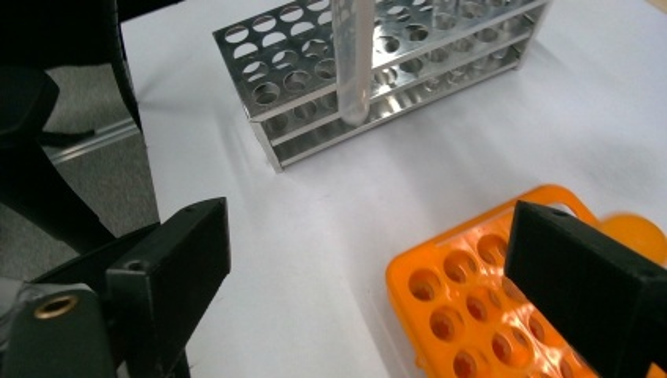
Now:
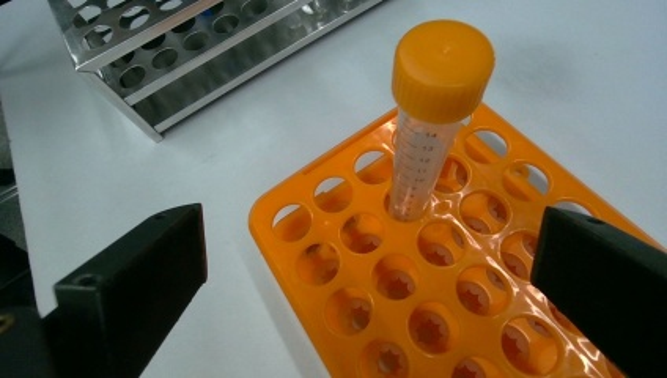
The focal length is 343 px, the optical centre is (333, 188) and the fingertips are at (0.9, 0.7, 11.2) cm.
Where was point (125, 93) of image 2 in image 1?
[271, 137]
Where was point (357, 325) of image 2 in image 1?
out of view
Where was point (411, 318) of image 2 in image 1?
out of view
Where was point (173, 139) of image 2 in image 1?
[292, 173]
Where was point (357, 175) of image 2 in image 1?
[481, 254]
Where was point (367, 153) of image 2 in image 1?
[489, 236]
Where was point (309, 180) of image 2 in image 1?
[439, 249]
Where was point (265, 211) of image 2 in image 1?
[401, 269]
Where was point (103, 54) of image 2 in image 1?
[272, 110]
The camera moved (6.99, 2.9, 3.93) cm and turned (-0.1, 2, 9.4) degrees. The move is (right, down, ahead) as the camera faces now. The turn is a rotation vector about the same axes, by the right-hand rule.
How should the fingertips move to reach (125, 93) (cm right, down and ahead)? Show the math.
Match in image 1: (271, 137)
Lens distortion: small
Corrected for the turn = (271, 137) rotated by (0.1, -2, -9.4) degrees = (251, 148)
Parallax in x = 251 - 125 = 126 px
Pixels from centre = 251 - 333 = -82 px
Depth = (focal length * move right - pixels from centre * move ahead) / parallax = (343 * 6.99 - (-82) * 3.93) / 126 = (2397.57 - (-322.26)) / 126 = 2719.83 / 126 = 21.6 cm
Right of the camera = (x - centre x) * depth / focal length = (125 - 333) * 21.6 / 343 = -13.1 cm
Down from the camera = (y - centre y) * depth / focal length = (93 - 188) * 21.6 / 343 = -6.0 cm
Offset = (right, down, depth) - fingertips = (-13.1, -6.0, 21.6) - (0.9, 0.7, 11.2) = (-14.0, -6.7, 10.4) cm
Between the fingers? no
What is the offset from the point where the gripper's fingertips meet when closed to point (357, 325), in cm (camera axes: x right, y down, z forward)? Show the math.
Match in image 1: out of view, so can't triangulate
Depth ~ 13.1 cm
Right of the camera = (x - centre x) * depth / focal length = (357 - 333) * 13.1 / 343 = 0.9 cm
Down from the camera = (y - centre y) * depth / focal length = (325 - 188) * 13.1 / 343 = 5.2 cm
Offset = (right, down, depth) - fingertips = (0.9, 5.2, 13.1) - (0.9, 0.7, 11.2) = (0.0, 4.5, 1.9) cm
Between the fingers? no
